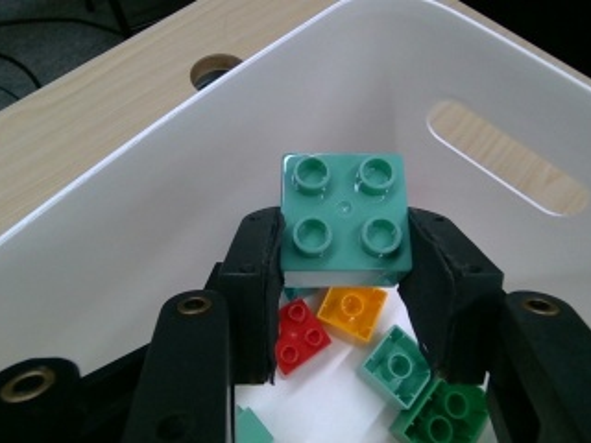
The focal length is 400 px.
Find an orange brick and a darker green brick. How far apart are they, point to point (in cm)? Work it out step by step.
Orange brick: pixel (353, 311), depth: about 22.9 cm
Darker green brick: pixel (440, 419), depth: about 20.5 cm
Offset across the image: about 6.6 cm
Depth offset = 22.9 - 20.5 = 2.4 cm
Straight-line distance = sqrt(offset across the image^2 + depth offset^2) = sqrt(6.6^2 + 2.4^2) = 7.0 cm
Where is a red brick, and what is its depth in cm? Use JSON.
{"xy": [300, 336], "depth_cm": 21.8}
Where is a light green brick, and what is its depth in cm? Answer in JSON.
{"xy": [394, 364], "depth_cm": 22.1}
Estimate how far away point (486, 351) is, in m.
0.077
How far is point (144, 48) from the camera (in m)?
0.338
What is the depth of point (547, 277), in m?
0.217
